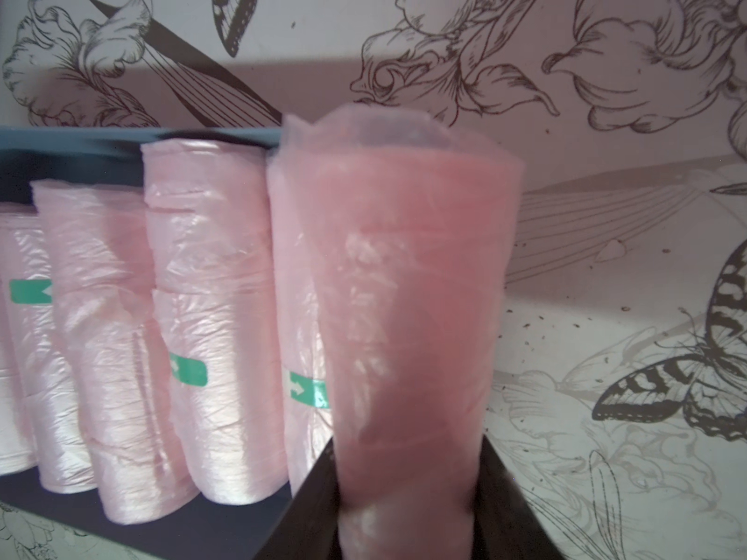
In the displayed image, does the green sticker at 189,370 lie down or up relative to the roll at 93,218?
down
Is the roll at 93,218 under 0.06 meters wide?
yes
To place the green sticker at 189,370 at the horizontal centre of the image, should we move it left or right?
right
